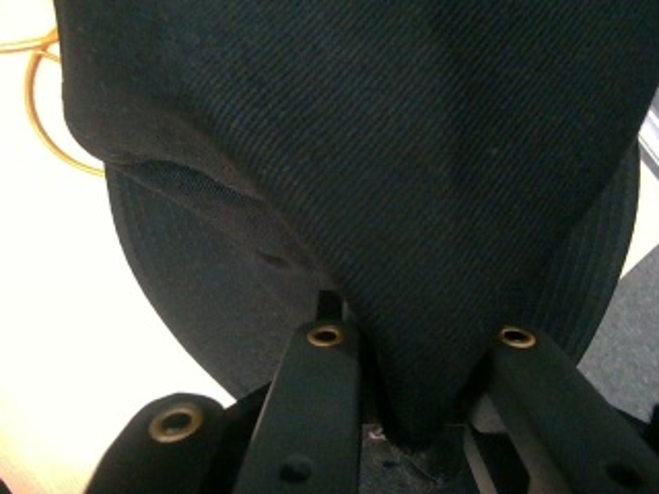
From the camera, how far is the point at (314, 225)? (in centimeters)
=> 7.6
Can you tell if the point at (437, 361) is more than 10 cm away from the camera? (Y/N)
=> N.
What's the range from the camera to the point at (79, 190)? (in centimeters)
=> 37.9
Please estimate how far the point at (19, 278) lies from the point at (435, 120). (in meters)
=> 0.397
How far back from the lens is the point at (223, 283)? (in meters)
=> 0.155
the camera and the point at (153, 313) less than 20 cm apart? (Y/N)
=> N.
